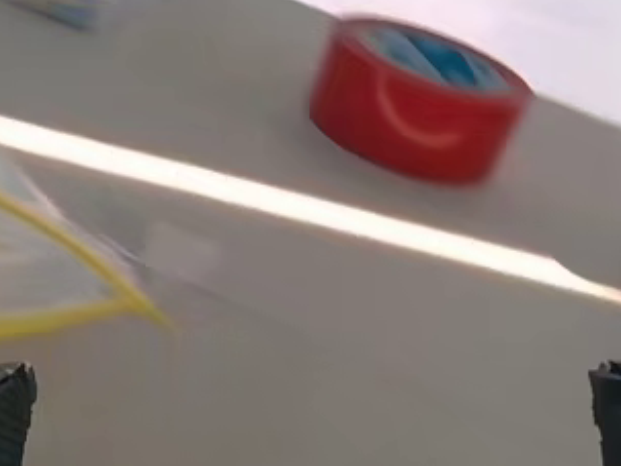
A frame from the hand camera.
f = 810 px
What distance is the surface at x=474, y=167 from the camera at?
45.7 centimeters
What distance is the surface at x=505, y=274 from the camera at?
38.5 centimeters
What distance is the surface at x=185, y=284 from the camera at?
28.2 centimeters
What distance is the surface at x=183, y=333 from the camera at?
25.6 centimeters
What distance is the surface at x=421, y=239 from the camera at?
38.6 centimeters
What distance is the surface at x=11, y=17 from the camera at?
44.0 centimeters
